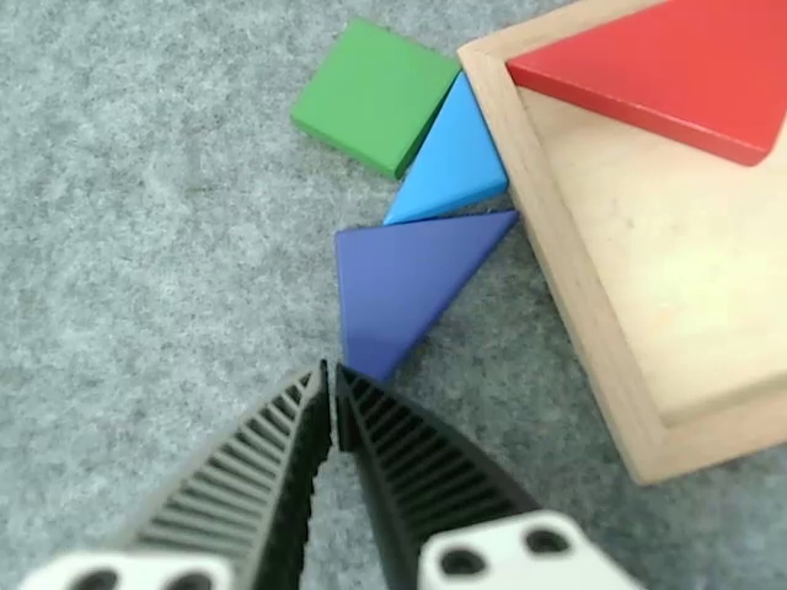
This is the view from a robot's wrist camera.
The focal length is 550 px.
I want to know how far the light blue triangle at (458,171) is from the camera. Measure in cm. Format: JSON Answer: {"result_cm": 14.3}
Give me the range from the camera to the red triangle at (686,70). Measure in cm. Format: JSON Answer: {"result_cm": 14.1}
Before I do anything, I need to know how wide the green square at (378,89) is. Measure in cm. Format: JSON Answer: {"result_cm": 3.5}
